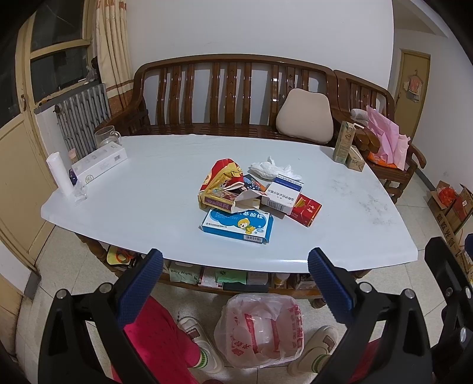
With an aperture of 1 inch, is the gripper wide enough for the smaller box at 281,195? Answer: nope
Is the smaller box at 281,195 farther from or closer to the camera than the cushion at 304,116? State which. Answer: closer
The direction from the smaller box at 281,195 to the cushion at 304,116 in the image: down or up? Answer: up
